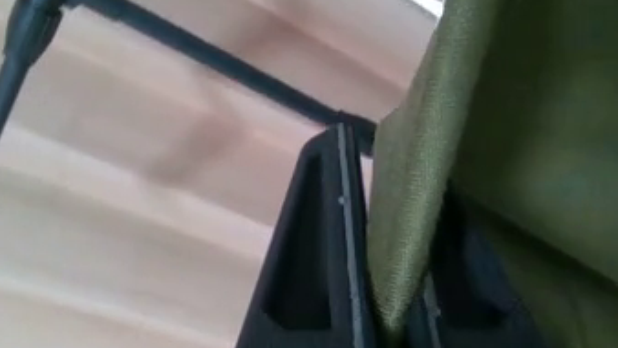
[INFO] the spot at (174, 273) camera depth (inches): 37
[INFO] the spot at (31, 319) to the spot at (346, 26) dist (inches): 26
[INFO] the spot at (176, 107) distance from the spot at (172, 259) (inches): 10
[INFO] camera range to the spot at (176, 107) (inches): 32
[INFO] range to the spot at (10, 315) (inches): 36
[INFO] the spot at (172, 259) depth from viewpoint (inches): 37
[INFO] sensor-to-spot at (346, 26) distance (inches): 31
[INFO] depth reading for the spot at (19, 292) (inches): 35
